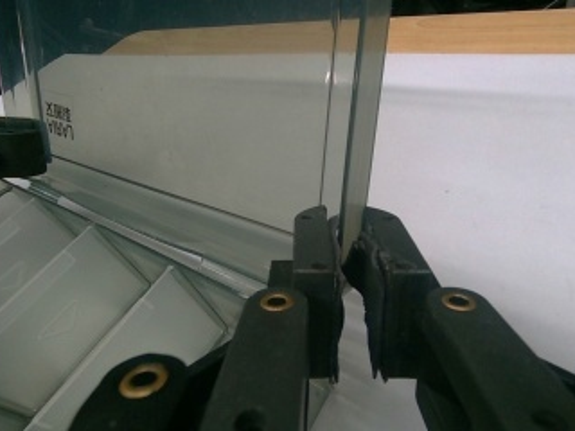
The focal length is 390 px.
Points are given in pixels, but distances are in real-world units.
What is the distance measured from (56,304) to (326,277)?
0.112 m

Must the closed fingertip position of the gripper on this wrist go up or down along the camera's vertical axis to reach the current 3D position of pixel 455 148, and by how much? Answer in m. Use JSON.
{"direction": "up", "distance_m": 0.040}

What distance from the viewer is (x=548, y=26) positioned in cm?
25.2

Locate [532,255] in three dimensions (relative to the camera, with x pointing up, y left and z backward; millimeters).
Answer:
(-14, -84, -128)

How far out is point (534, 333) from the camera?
11.2cm

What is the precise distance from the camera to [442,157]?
173 millimetres

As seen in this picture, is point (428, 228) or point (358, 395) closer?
point (358, 395)

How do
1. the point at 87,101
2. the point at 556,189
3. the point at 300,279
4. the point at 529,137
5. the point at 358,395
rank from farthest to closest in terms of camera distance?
1. the point at 87,101
2. the point at 529,137
3. the point at 556,189
4. the point at 358,395
5. the point at 300,279

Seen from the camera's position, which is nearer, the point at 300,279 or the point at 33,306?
the point at 300,279

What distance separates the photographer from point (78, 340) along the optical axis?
0.472 feet

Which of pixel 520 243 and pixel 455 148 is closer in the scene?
pixel 520 243

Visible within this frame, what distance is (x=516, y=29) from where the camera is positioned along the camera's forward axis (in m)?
0.260

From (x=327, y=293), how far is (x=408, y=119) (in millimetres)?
150

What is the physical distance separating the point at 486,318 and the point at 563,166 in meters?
0.120

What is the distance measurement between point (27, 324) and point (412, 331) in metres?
0.127

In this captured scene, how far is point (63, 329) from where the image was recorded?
0.141 meters

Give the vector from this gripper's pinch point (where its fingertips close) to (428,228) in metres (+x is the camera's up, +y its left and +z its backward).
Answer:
(0.003, -0.040, -0.038)

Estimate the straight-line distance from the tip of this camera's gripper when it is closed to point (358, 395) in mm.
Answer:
47

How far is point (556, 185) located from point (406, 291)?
0.357 ft

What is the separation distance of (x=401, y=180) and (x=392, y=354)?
0.107 m

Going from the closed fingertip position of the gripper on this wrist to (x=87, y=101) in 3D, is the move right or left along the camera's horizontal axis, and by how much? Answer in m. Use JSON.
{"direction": "left", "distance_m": 0.109}

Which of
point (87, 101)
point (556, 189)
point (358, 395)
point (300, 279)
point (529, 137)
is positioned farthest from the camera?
point (87, 101)

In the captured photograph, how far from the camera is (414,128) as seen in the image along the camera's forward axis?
19.3cm

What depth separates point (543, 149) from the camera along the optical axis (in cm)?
15.7

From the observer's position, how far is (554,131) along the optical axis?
0.162 metres

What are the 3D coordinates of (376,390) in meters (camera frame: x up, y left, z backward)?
(-0.053, -0.027, -0.117)

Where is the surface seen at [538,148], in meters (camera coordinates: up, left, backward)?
(0.029, -0.106, -0.159)
